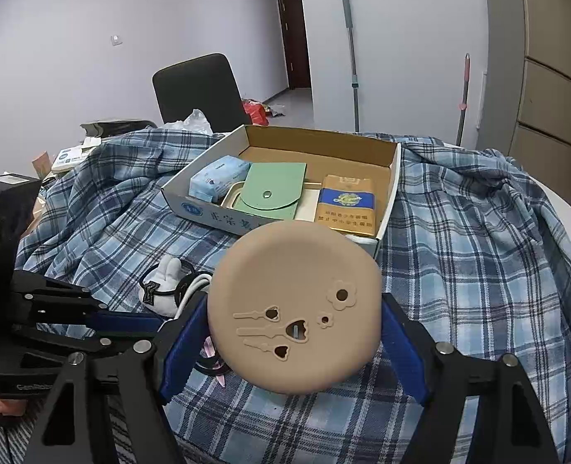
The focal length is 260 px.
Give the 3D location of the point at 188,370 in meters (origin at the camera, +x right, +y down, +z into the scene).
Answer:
(-0.037, 0.053, 0.082)

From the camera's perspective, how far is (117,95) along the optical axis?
4.283ft

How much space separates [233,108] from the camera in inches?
41.97

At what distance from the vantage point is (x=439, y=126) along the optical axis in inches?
42.81

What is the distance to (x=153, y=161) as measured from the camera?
344mm

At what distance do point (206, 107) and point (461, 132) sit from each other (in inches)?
43.33

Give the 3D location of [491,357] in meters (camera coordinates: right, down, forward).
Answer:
(0.153, 0.095, 0.125)

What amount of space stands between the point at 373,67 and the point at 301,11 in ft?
9.82

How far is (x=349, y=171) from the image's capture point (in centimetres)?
31.9

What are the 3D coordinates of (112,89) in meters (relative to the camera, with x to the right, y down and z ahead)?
(-1.203, -0.974, 1.244)

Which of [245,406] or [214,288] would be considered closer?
[214,288]

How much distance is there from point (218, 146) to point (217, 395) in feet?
1.01

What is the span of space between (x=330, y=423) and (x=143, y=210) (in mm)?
334

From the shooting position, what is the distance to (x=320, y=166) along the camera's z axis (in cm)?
33.3

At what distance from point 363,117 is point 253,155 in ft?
3.64

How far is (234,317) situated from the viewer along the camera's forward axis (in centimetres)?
10.2

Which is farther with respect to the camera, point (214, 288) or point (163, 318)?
point (163, 318)

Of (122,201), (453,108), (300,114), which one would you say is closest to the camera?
(122,201)

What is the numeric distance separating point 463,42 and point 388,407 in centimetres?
141.7

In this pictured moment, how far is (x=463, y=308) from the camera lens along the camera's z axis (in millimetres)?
164

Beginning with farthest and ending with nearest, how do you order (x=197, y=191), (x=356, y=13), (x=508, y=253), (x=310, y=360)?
(x=356, y=13), (x=197, y=191), (x=508, y=253), (x=310, y=360)

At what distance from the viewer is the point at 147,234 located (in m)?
0.28

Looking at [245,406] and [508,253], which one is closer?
[245,406]
